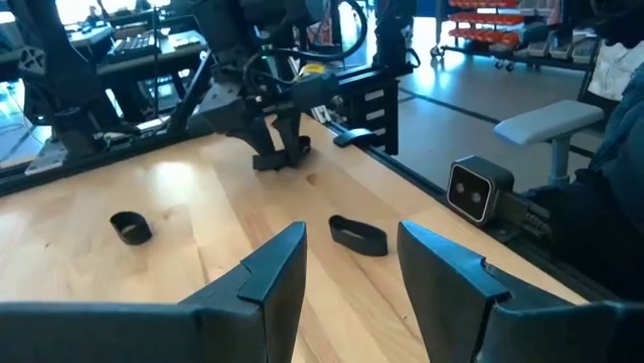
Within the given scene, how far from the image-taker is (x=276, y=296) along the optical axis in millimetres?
66

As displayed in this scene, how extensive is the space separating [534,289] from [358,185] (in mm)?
312

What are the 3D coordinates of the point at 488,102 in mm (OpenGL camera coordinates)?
(1292, 647, -2555)

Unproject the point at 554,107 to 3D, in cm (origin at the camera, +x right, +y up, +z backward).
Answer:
(58.7, 19.7, -82.3)

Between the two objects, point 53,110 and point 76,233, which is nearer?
point 76,233

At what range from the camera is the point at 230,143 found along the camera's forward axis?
1.721ft

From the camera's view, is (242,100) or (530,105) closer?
(242,100)

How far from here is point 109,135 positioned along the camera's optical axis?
545 millimetres

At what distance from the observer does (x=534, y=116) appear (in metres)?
0.80

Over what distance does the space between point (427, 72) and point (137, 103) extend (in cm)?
308.1

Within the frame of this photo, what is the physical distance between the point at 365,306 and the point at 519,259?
12.7 cm

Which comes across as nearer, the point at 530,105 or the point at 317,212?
the point at 317,212

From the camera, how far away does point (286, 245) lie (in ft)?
0.28

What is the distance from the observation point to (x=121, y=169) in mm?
501

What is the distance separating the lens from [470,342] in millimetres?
66

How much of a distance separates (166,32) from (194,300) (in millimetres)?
1347

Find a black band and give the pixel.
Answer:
(359, 234)

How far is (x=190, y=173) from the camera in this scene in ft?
1.50
